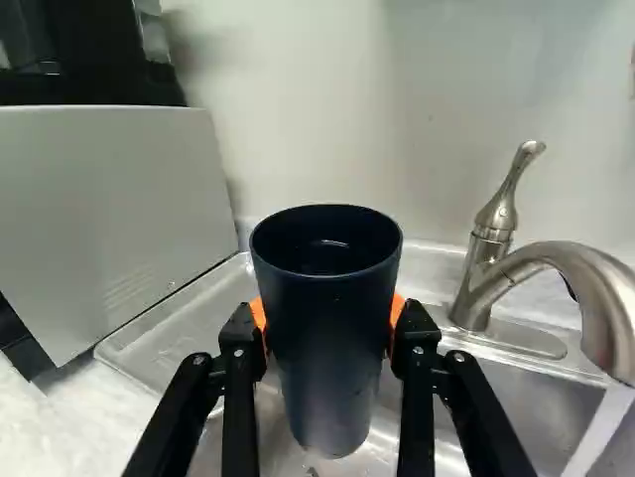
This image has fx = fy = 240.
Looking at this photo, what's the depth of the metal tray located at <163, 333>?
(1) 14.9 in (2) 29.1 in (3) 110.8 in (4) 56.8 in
1
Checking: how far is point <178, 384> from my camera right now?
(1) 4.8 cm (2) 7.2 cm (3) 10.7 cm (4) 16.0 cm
3
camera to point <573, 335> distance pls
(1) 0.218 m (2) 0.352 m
2
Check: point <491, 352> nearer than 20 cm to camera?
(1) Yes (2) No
2
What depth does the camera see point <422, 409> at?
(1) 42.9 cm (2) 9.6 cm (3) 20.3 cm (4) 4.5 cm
2
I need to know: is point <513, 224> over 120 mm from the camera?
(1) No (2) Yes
2
